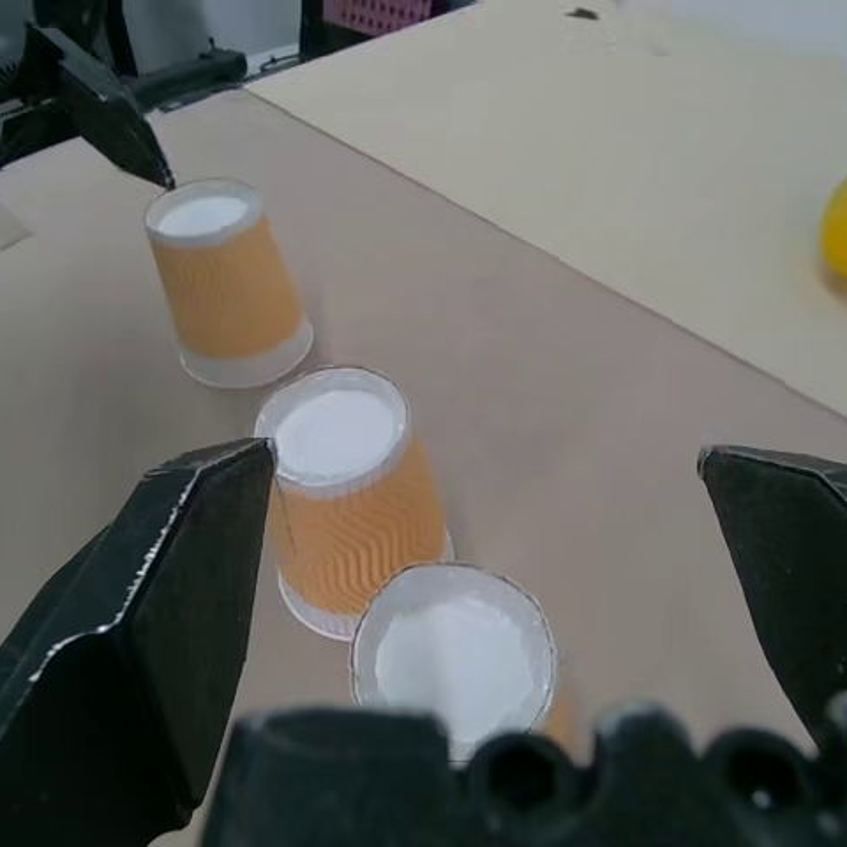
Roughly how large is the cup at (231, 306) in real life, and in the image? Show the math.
Actual size ≈ 10.2 cm
Edges: (182, 185), (263, 383)
Apparent size = √((263 − 182)² + (383 − 185)²) = 214 px
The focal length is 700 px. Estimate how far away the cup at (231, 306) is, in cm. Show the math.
Depth = focal length × actual size ÷ apparent size = 700 × 10.2 ÷ 214 = 33.4 cm
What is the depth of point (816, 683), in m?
0.076
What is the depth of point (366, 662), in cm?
17.8
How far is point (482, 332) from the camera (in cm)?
39.4
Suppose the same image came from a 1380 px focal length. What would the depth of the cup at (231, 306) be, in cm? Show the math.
Depth = focal length × actual size ÷ apparent size = 1380 × 10.2 ÷ 214 = 65.8 cm
